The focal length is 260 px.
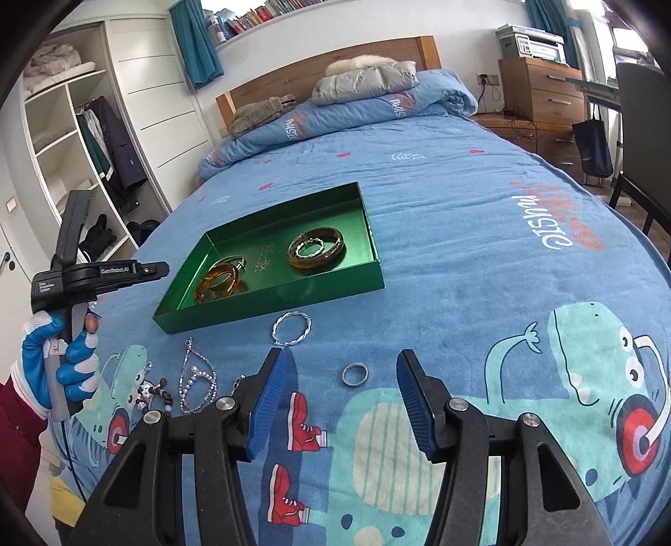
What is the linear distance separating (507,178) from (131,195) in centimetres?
182.4

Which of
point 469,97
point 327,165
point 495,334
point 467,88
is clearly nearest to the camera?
point 495,334

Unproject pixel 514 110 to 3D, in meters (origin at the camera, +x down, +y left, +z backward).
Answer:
(-1.161, -1.141, -1.119)

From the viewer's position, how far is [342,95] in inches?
39.39

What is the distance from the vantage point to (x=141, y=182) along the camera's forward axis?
44.68 inches

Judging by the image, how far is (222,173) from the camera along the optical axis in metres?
1.208

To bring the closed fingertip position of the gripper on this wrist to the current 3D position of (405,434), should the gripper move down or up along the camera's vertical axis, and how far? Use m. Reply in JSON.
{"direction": "down", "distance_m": 0.064}

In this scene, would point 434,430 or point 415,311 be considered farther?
point 415,311

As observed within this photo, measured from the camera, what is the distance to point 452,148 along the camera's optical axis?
565 millimetres

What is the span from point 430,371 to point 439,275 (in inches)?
4.16

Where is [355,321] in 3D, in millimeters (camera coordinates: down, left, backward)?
(31, -13, -233)

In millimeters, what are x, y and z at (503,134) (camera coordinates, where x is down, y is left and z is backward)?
(-856, -912, -1054)

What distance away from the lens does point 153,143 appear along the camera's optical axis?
1.113 metres

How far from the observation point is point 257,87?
1332 millimetres

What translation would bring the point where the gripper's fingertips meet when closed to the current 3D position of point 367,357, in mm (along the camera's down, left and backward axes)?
(21, -19, -74)

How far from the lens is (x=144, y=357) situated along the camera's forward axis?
11.10 inches

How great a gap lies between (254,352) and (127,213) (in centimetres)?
173.9

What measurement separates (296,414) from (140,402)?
0.719ft

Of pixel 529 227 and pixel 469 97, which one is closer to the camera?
pixel 529 227

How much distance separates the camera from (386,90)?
0.964 metres

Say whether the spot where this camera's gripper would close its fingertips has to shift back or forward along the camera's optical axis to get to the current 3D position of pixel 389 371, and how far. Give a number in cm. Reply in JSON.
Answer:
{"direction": "forward", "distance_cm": 5.9}

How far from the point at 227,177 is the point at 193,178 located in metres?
0.777

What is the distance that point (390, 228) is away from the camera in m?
0.333

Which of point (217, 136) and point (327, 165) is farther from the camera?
point (217, 136)

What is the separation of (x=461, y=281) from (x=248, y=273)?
10.50 inches

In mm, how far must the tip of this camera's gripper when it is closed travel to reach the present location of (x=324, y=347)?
94

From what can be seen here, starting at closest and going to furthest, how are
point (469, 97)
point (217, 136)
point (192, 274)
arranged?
point (192, 274)
point (469, 97)
point (217, 136)
